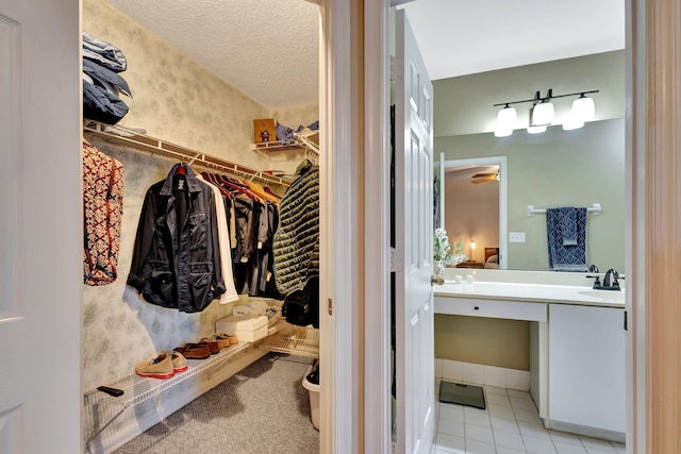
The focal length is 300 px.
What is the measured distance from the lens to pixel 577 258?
88.3 inches

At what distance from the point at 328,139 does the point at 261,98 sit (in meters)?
2.24

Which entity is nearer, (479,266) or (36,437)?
(36,437)

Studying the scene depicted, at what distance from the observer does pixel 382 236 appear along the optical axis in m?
1.08

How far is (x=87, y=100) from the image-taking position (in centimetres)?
137

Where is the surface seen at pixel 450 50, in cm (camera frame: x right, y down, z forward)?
(77, -124, 209)

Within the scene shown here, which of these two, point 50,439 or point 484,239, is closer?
point 50,439

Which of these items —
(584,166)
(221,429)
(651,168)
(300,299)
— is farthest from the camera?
(584,166)

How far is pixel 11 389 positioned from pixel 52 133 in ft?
1.54

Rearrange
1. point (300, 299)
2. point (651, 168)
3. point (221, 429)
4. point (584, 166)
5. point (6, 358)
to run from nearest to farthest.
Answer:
1. point (6, 358)
2. point (651, 168)
3. point (300, 299)
4. point (221, 429)
5. point (584, 166)

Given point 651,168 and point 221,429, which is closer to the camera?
point 651,168

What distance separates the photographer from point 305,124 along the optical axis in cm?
302

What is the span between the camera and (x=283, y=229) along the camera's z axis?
1665 millimetres

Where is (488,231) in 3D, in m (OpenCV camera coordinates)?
(1.23, 0.04, 2.48)

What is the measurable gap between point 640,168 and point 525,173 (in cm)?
170

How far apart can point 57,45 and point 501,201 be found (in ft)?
8.65

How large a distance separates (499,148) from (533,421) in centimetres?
199

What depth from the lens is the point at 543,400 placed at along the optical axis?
1.90 m

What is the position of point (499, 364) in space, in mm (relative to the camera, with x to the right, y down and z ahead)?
(1273, 1098, 2391)

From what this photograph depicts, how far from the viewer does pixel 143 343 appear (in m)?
1.94

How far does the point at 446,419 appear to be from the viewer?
6.55ft

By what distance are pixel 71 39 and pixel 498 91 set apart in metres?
2.67

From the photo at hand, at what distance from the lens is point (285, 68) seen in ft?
7.88
